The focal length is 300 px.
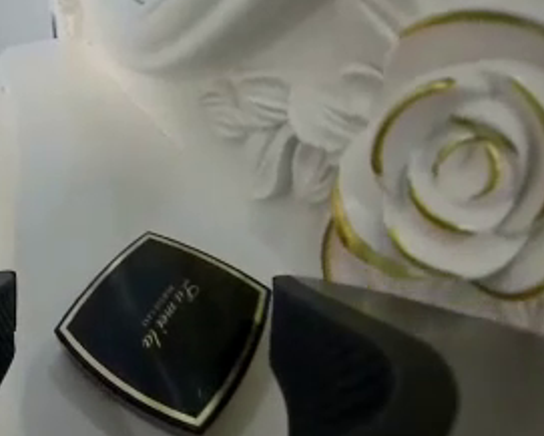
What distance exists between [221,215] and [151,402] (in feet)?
0.379

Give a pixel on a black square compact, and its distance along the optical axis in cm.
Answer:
(165,330), 11.6 cm

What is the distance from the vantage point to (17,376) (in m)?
0.101

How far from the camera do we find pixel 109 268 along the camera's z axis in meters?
0.127

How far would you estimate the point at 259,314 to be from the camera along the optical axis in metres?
0.131

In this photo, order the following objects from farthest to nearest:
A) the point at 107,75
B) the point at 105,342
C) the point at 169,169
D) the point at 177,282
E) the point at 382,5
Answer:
1. the point at 107,75
2. the point at 169,169
3. the point at 177,282
4. the point at 105,342
5. the point at 382,5

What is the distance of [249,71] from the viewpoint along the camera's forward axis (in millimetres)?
126

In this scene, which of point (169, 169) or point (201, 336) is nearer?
point (201, 336)

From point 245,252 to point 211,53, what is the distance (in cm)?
10.9

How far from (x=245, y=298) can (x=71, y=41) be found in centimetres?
47.9

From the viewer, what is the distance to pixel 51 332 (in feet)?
0.387

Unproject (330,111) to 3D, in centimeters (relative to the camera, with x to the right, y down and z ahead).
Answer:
(2.1, -3.5, 10.7)

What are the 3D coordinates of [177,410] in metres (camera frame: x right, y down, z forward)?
(-0.026, 0.067, 0.098)

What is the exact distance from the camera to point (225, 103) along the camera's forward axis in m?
0.147

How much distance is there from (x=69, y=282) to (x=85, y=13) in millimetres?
355

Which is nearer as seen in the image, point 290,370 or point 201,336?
point 290,370

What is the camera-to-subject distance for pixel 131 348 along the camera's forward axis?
0.107 metres

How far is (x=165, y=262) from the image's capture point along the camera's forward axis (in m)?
0.136
